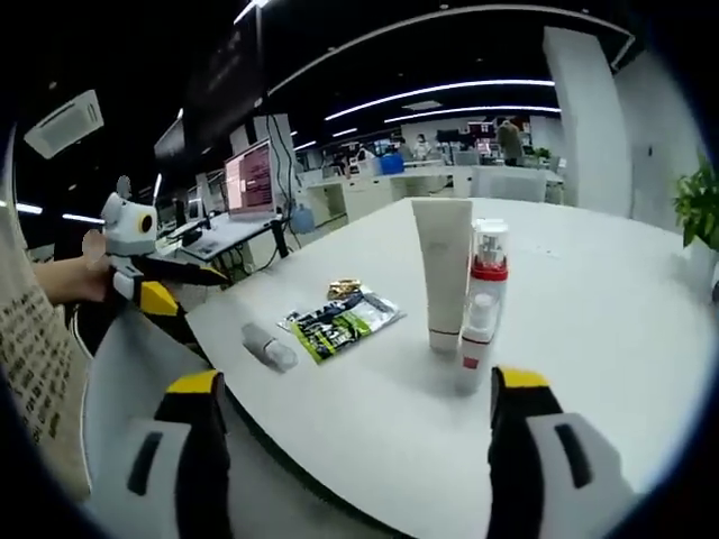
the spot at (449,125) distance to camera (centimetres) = 433.4
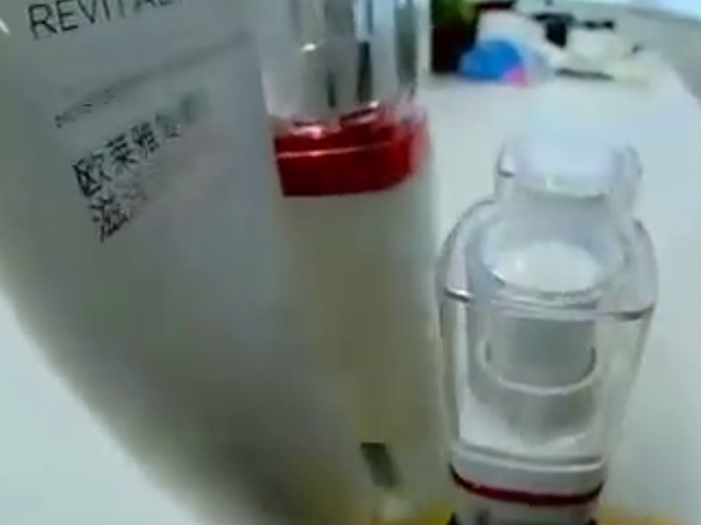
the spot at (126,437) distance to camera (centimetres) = 5.2
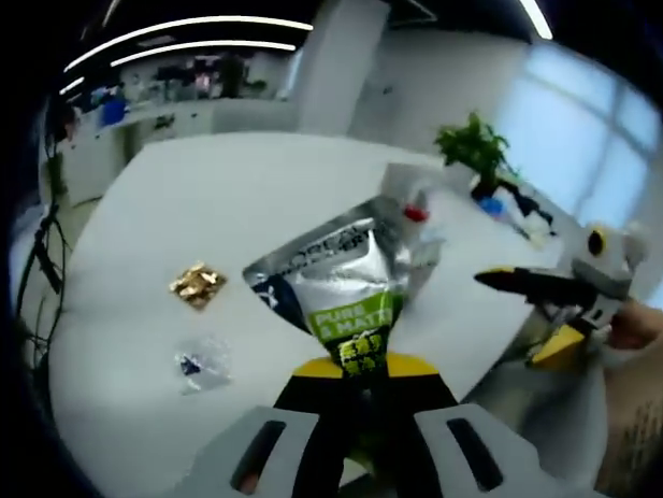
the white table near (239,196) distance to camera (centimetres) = 46.1
